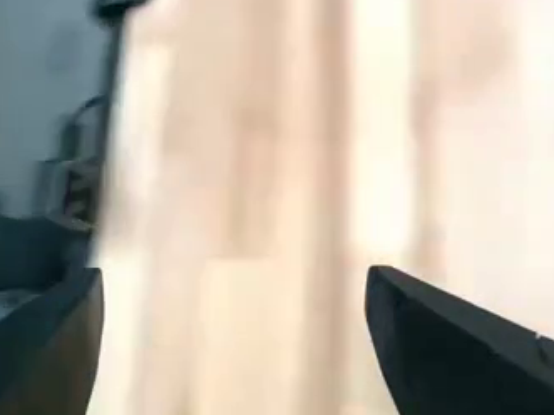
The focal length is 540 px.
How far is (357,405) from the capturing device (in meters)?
0.314

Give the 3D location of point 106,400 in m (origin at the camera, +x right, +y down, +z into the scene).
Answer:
(-0.116, 0.132, 0.356)

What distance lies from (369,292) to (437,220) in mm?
230

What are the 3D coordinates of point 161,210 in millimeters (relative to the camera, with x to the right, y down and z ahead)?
(-84, 2, 385)

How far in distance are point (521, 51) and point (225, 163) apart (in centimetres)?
19.1

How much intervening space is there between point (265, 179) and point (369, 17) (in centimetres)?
13.1

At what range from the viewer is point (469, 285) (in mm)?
315

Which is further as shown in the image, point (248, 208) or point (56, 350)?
point (248, 208)

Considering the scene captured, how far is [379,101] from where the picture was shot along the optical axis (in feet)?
1.183

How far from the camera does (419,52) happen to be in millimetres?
363

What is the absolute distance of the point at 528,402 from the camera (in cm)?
6.9

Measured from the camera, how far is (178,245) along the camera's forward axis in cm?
37.3

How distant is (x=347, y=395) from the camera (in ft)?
1.038

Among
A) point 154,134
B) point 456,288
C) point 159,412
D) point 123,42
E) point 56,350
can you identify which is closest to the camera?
point 56,350

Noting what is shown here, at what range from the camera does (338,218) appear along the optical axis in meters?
0.346

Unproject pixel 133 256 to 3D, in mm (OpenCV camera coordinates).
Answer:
(-104, 36, 381)

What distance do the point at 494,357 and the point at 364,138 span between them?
0.953ft

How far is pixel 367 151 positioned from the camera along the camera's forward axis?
1.159ft

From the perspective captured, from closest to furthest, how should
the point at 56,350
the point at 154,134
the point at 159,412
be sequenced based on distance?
the point at 56,350
the point at 159,412
the point at 154,134

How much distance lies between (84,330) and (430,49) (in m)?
0.325

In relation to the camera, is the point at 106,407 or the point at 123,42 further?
the point at 123,42

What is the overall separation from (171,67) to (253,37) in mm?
69
